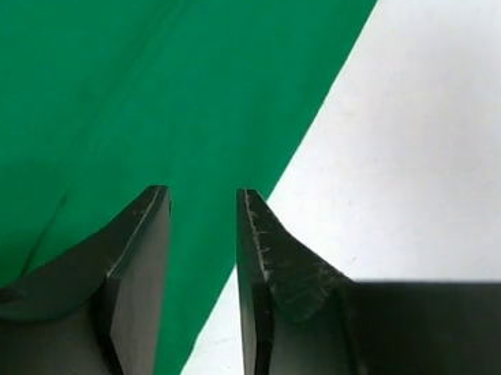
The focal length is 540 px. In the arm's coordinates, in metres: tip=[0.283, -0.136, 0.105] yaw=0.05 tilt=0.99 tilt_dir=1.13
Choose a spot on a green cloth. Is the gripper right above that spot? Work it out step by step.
Green cloth: pixel (74, 8)
Going straight down, the gripper lands at: (79, 169)
Gap right in the picture ≈ -0.002 m
Gap up in the picture ≈ 0.066 m
Picture right, in the arm's axes = (cos(yaw), sin(yaw)) = (cos(0.05), sin(0.05)) = (0.999, 0.050)
Picture up, in the arm's axes = (-sin(yaw), cos(yaw)) = (-0.050, 0.999)
Move = gap right × picture right + gap up × picture up = -0.002 × (0.999, 0.050) + 0.066 × (-0.050, 0.999) = (-0.005, 0.066) m
New position = tip + move = (0.283, -0.136) + (-0.005, 0.066) = (0.278, -0.070) m
Length of the move = √((-0.005)² + 0.066²) = 0.066 m
Lined up (within 0.02 m)? 0.066 ≥ 0.02, so no
